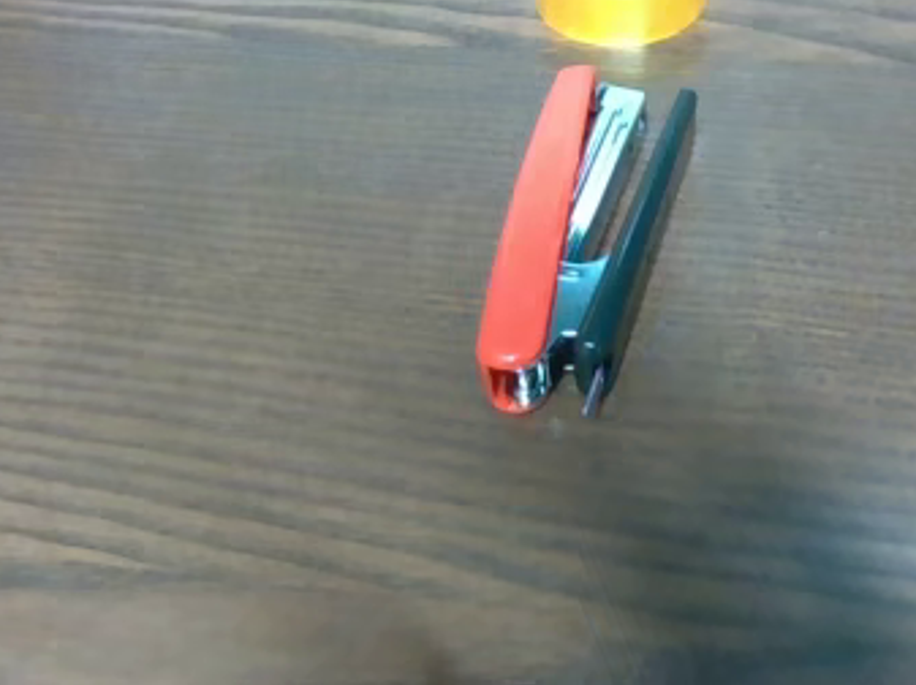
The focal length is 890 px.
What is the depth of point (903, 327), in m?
0.216
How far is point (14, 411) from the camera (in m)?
0.218
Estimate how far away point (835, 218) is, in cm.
23.4
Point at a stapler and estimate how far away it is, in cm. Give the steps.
Location: (564, 292)
Opposite edges: (506, 222), (649, 267)
Size in pixels = sqrt((649 - 506)^2 + (267 - 222)^2) = 150 px
True size ≈ 3.7 cm
Distance = focal length * true size / size in pixels = 890 * 3.7 / 150 = 22.0 cm
